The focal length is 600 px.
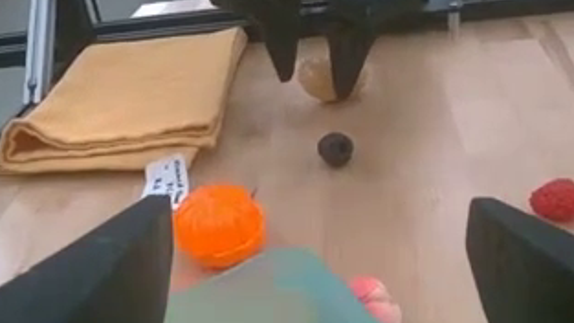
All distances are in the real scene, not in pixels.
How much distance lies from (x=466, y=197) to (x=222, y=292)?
0.161 metres

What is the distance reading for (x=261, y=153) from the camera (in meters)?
0.445

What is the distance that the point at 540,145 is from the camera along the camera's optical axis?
1.325 ft

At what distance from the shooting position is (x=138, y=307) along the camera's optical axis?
3.33 inches

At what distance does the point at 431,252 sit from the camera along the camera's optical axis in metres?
0.334

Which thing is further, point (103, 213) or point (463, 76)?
point (463, 76)

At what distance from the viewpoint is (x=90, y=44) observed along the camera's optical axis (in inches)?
25.21

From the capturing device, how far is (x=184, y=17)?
0.662 meters

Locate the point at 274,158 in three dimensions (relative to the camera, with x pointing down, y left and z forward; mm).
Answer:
(-3, 10, 436)

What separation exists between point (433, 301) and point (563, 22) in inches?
15.22

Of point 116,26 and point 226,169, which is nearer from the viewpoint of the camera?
point 226,169

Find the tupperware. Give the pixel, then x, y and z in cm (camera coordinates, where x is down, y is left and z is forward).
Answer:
(274,300), at (7.1, 0.7, 31.0)

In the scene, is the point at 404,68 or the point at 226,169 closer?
the point at 226,169

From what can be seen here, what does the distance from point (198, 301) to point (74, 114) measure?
0.246 m

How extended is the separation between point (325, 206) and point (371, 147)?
72 millimetres

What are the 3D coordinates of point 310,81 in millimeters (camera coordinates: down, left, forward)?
(-66, -19, 486)

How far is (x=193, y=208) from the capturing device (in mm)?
344

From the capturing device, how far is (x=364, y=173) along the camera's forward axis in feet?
1.330
